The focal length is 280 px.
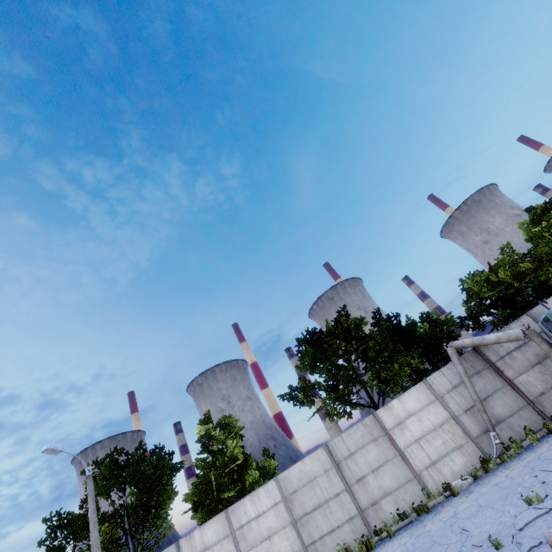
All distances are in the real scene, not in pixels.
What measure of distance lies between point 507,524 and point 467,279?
43.4ft

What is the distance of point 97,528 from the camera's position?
1384cm

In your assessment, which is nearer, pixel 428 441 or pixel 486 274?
pixel 428 441

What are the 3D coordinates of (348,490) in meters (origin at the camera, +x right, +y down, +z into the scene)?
(3.28, 9.64, 12.41)

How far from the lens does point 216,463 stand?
1555 centimetres

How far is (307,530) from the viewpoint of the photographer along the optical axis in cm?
1228

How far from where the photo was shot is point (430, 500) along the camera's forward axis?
1138 cm

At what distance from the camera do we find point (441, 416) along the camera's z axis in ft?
41.6

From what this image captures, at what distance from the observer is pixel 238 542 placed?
12.8m

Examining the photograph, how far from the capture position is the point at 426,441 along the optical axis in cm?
1243

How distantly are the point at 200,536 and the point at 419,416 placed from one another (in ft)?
39.5

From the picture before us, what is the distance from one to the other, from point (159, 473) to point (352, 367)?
1463cm

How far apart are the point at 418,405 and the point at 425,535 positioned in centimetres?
504

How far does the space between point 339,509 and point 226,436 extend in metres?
7.39

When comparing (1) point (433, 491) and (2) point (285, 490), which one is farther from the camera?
(2) point (285, 490)

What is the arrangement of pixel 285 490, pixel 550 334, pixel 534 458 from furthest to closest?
pixel 285 490 > pixel 550 334 > pixel 534 458

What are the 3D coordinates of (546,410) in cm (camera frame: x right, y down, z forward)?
(1136, 567, 1159)

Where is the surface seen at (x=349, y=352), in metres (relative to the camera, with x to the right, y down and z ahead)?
(4.21, 4.36, 15.76)

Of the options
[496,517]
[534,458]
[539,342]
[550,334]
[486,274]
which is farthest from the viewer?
[486,274]

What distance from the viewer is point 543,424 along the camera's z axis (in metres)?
10.4

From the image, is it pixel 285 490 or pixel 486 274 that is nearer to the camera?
pixel 285 490

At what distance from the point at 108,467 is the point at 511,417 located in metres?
23.2

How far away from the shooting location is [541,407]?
38.3 feet
